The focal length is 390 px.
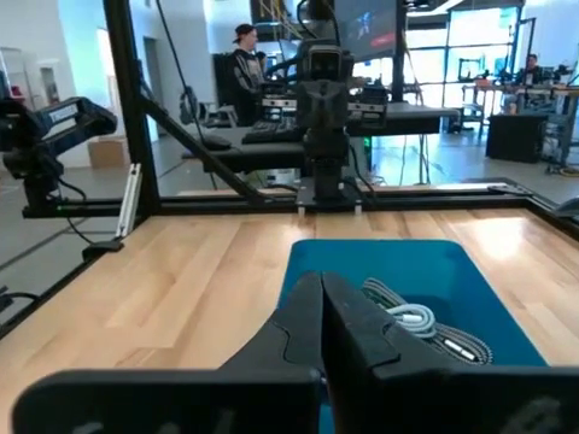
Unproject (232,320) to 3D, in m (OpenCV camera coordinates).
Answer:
(-0.063, 0.113, 0.427)

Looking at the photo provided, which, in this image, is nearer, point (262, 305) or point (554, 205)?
point (262, 305)

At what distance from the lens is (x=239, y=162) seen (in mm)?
1059

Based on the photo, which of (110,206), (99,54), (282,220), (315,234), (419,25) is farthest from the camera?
(99,54)

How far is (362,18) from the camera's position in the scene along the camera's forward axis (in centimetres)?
120.0

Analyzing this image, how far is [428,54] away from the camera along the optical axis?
443.7 cm

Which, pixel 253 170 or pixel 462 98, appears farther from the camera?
pixel 462 98

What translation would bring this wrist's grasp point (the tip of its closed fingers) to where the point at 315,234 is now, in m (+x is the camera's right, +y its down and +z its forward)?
(0.034, 0.010, 0.544)

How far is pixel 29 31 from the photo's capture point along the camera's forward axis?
4.296 m

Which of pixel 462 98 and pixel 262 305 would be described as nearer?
pixel 262 305

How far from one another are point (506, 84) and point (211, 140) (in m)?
4.339

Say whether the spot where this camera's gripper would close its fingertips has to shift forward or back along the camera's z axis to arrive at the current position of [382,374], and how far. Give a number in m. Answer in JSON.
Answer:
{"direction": "back", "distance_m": 0.051}

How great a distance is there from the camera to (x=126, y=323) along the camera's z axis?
42.8 cm

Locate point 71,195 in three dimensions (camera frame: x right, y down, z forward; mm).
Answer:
(-1969, -190, 3491)

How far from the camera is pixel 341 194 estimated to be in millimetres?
763

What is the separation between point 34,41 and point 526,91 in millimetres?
5465

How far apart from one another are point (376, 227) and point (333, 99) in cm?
24.5

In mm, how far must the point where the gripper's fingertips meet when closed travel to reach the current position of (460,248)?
361

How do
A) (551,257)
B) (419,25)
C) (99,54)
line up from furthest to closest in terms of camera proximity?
(99,54) > (419,25) > (551,257)

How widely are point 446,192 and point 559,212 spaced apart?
201mm

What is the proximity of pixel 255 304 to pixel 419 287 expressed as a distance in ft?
0.627

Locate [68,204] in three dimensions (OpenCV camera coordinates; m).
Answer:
(-0.470, -0.027, 0.819)

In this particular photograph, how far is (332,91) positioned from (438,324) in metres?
0.332

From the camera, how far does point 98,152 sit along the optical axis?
15.342 ft

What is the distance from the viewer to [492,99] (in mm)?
4487

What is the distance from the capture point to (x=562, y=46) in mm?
4230

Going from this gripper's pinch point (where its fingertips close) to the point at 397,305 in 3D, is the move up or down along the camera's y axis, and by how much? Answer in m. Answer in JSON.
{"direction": "down", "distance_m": 0.072}
